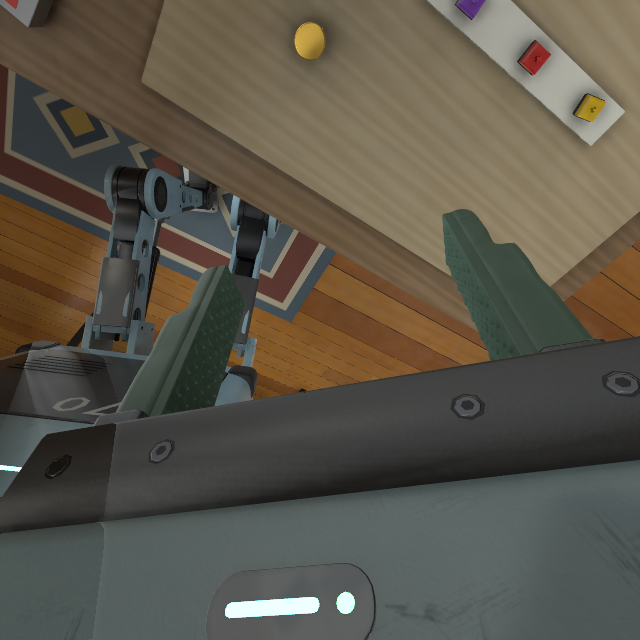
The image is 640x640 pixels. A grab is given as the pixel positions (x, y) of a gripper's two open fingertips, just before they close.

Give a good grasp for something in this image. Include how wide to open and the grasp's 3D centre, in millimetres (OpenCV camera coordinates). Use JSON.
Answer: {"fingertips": [[289, 11], [330, 67]], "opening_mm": 43, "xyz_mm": [-7, -201, 284]}

